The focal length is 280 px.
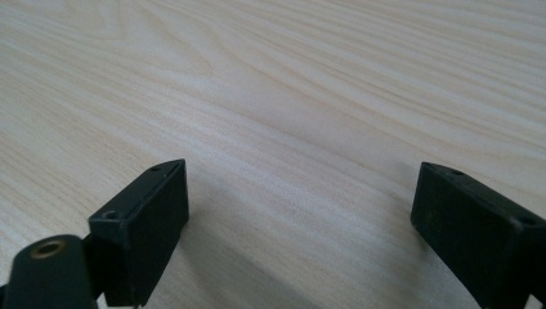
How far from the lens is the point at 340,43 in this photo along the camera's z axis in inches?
5.80

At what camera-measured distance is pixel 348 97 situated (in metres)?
0.130

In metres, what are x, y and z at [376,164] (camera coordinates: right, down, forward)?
(0.042, 0.004, 0.114)

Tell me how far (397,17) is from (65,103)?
177 mm

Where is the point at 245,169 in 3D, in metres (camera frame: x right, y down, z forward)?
(-0.011, 0.006, 0.112)

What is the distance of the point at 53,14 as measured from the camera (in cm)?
15.7

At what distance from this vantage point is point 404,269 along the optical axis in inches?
3.74

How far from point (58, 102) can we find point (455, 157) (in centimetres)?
17.6

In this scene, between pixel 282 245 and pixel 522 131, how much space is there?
0.115 meters

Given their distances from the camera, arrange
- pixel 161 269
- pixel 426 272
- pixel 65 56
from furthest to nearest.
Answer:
pixel 65 56 → pixel 426 272 → pixel 161 269

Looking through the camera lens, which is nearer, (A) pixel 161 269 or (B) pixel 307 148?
(A) pixel 161 269

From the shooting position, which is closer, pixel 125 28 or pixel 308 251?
pixel 308 251

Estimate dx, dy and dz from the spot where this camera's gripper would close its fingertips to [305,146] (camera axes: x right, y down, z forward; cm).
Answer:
(0.5, -1.0, 0.5)

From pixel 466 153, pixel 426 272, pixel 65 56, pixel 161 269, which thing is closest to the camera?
pixel 161 269

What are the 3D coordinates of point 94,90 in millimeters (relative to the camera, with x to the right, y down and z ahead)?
(-84, -30, 131)

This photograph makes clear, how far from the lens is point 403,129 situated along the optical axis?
12.2cm

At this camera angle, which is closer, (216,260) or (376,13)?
(216,260)

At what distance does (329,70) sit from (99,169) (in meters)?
0.111

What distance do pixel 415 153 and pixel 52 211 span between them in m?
0.144

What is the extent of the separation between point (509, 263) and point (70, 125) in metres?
0.157

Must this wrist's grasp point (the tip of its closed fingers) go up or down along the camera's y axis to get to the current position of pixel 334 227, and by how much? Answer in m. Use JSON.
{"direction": "down", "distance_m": 0.020}

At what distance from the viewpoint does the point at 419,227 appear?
9.6 centimetres

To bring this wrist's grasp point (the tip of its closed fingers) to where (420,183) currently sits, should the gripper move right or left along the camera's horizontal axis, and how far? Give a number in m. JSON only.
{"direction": "right", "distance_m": 0.036}

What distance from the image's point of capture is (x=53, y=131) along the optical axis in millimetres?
120

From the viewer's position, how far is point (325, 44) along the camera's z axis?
0.482 feet

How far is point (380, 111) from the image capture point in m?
0.126

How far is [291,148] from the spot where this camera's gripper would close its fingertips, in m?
0.010
